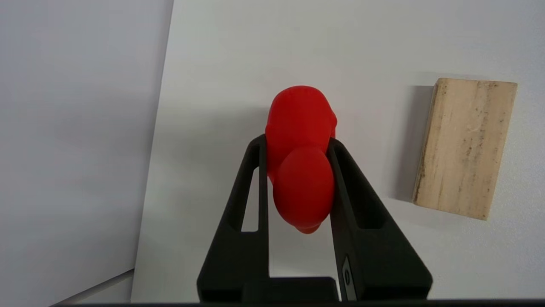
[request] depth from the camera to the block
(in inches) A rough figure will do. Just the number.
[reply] 5
